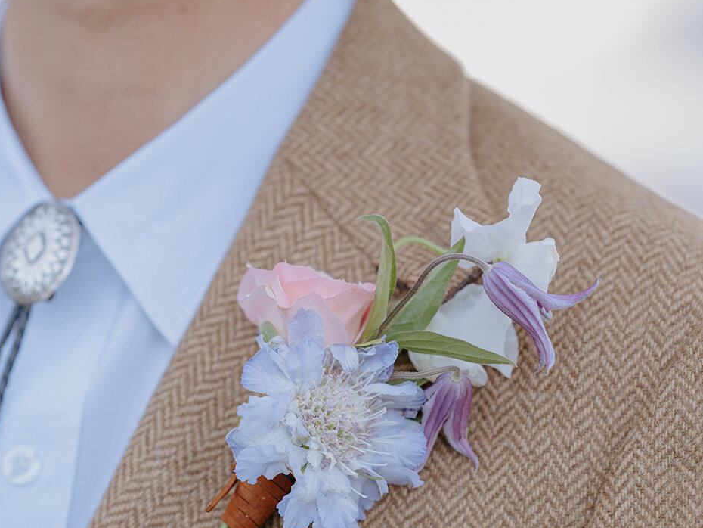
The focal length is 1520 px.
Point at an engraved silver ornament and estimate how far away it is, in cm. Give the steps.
Pixel: (39, 253)
Edge pixels: (15, 301), (63, 206)
Apparent size = sqrt((63 - 15)^2 + (301 - 206)^2) = 106 px
True size: about 3.7 cm
Distance from the camera = focal length * true size / apparent size = 1520 * 3.7 / 106 = 53.1 cm
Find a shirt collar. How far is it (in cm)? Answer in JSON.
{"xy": [160, 178], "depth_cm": 52.0}
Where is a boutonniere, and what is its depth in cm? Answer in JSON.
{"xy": [376, 374], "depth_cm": 42.4}
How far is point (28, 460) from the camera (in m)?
0.503
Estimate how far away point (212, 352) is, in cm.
47.6
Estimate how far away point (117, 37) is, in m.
0.535
